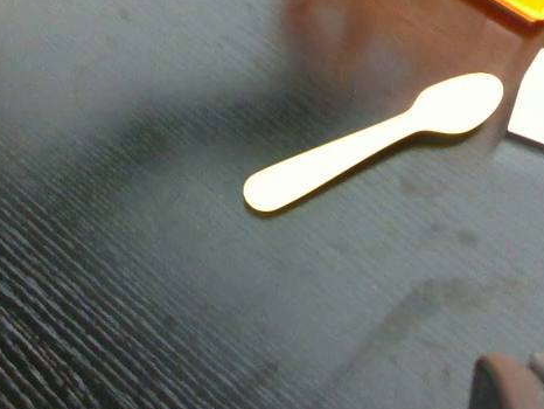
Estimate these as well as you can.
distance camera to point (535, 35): 47 cm
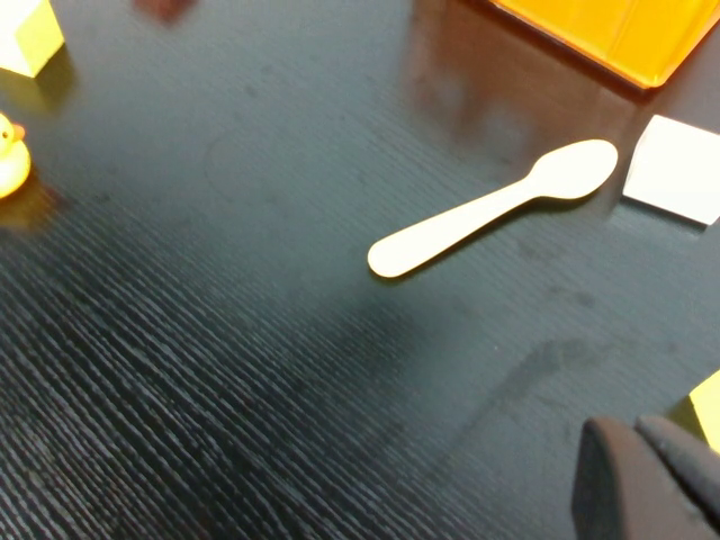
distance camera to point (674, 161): 39 cm
